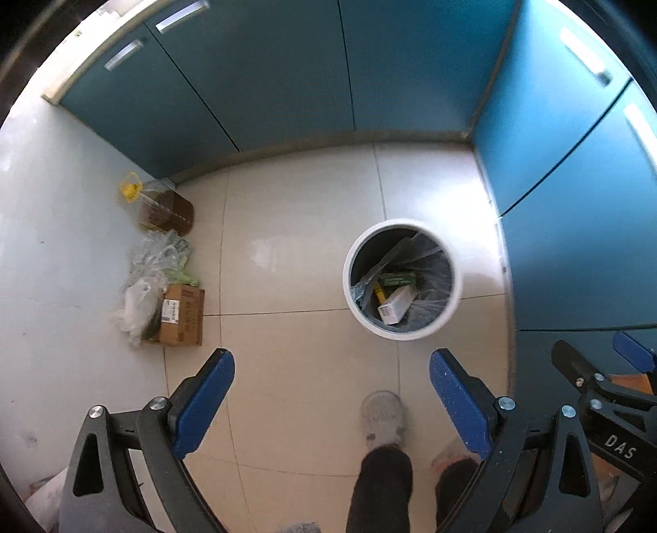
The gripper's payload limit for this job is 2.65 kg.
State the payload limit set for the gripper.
2.65 kg
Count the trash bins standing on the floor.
One
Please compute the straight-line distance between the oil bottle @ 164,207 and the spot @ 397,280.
Approx. 815 mm
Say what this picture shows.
A wide-angle view looks down on a tiled kitchen floor with a lined trash bin, blue cabinets, a few items against the wall, and dark gripper jaws with blue pads in the foreground.
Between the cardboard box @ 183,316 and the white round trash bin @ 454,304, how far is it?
Approx. 770 mm
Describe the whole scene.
Blue cabinets surround a beige tiled floor, where a round white-rimmed bin with a dark liner holds some discarded packaging. Along the pale wall on the left are a bottle of dark liquid with a yellow cap, plastic bags and a brown cardboard box. Two dark grippers with blue pads reach in from the bottom corners, and a person's legs and feet are visible between them.
